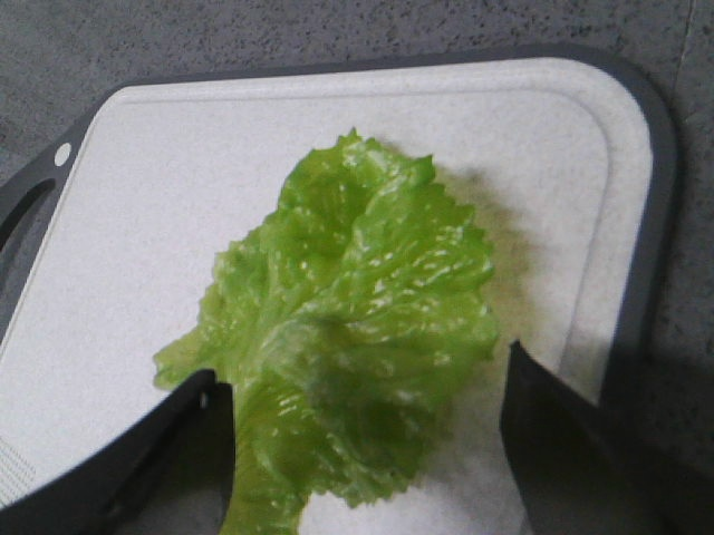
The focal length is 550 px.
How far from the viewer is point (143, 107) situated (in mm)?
290

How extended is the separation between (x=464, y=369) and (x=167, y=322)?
13.8cm

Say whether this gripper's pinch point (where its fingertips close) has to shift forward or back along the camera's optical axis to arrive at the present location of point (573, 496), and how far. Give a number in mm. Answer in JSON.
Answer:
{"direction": "back", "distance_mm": 34}

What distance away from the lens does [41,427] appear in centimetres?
25.2

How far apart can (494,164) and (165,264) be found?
0.484ft

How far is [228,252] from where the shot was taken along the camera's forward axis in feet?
0.701

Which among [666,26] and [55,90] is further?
[55,90]

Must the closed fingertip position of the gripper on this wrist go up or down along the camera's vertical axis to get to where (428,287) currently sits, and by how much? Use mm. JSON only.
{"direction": "up", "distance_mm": 24}

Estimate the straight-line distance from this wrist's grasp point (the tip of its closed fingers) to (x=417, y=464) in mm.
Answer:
37

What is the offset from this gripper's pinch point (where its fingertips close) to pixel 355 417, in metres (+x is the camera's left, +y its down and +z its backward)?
(0.003, 0.009, -0.022)

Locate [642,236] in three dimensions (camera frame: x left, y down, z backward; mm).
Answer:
(-70, -4, -135)

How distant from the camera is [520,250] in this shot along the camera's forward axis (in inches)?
5.92

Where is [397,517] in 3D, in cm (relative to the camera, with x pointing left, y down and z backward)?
(-1.2, 7.0, -14.6)

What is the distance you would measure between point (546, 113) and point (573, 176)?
2.3cm

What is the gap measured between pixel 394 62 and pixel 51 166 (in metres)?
0.229

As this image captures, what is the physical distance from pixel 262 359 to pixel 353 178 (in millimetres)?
64

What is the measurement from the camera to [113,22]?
14.05 inches

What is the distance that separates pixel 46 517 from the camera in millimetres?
66

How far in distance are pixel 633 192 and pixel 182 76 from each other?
0.225m

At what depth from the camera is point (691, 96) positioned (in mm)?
145

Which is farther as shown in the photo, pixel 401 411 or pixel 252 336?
pixel 252 336

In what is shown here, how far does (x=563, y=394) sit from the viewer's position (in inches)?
3.73

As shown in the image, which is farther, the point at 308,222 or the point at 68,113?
the point at 68,113

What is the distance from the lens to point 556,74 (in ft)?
0.532

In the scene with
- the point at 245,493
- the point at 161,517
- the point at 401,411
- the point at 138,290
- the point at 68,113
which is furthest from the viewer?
the point at 68,113

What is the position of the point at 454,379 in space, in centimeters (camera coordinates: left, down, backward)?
(-2.5, 3.1, -13.4)

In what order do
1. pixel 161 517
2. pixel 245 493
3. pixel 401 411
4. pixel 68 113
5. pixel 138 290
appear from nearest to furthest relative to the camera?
pixel 161 517 → pixel 401 411 → pixel 245 493 → pixel 138 290 → pixel 68 113
